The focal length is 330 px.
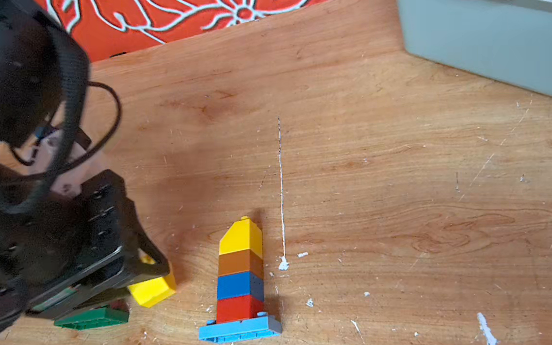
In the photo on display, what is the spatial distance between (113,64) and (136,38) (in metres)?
0.060

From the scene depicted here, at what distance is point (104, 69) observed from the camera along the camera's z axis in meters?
0.638

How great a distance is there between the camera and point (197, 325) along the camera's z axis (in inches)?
12.38

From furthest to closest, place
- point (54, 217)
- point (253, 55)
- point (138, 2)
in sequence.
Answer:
point (138, 2)
point (253, 55)
point (54, 217)

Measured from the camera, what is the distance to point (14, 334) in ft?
1.293

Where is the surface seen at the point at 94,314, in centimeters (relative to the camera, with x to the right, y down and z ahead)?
(-18.1, 13.4, 32.8)

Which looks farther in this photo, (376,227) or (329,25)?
(329,25)

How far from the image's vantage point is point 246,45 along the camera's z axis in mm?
517

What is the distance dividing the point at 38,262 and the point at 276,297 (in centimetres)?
18.3

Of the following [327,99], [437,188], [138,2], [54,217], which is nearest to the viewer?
[54,217]

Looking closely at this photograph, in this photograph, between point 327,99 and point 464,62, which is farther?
point 327,99

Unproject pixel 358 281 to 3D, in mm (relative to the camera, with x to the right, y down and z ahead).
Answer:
(74, 90, 279)

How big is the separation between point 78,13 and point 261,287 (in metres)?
0.574

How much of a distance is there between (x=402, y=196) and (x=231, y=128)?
0.234 meters

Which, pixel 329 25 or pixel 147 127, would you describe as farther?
pixel 147 127

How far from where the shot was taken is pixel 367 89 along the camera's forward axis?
386 millimetres

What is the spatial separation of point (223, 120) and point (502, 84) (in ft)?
1.065

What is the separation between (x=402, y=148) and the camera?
0.330 metres

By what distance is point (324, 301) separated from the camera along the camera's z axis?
11.07 inches

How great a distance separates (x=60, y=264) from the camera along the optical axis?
0.228m

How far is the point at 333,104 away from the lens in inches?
15.52

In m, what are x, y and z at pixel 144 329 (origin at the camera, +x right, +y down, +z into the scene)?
(-0.135, 0.152, 0.333)

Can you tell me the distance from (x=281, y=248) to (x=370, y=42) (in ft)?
0.889
